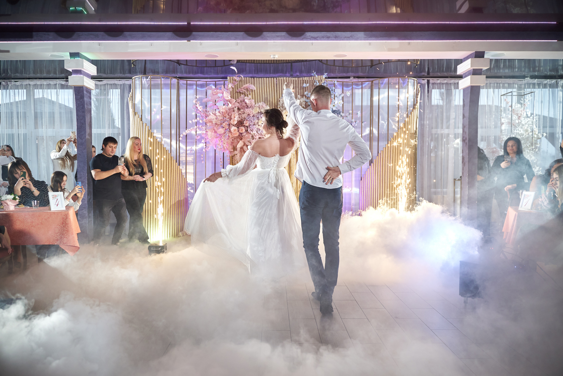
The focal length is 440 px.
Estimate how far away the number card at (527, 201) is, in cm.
436.0
